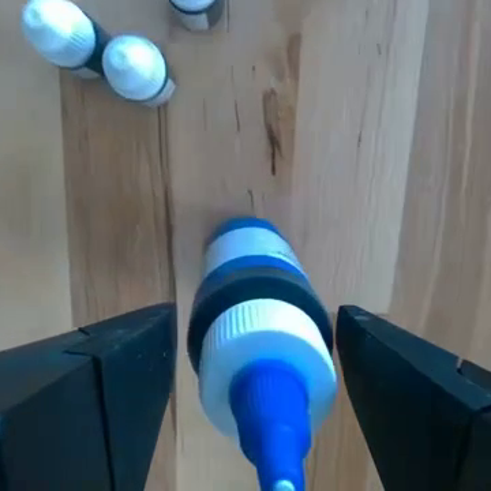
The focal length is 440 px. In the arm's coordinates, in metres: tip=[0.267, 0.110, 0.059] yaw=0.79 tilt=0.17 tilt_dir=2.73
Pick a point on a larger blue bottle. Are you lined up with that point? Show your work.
Larger blue bottle: at (246, 340)
Going straight down, the gripper lands at: (264, 321)
Gap right in the image ≈ -0.005 m
Gap up in the image ≈ 0.008 m (measured parallel to the ground, though from here the point appears below the landing spot)
Image right, in the arm's axes = (cos(yaw), sin(yaw)) = (cos(0.79), sin(0.79)) = (0.704, 0.710)
Image up, in the arm's axes = (-sin(yaw), cos(yaw)) = (-0.710, 0.704)
Move = gap right · image right + gap up · image up = -0.005 · (0.704, 0.710) + 0.008 · (-0.710, 0.704) = (-0.009, 0.002) m
Goal = tip + move = (0.267, 0.110) + (-0.009, 0.002) = (0.258, 0.112) m
Distance to move = √((-0.009)² + 0.002²) = 0.009 m
Lined up (within 0.02 m)? 0.009 < 0.02, so yes
